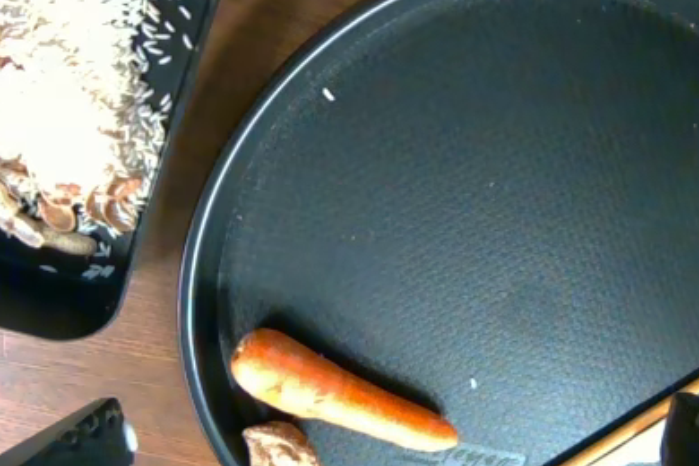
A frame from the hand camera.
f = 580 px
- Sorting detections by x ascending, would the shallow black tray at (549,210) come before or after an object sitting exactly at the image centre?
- After.
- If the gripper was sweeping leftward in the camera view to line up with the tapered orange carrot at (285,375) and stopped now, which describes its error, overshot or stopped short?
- Stopped short.
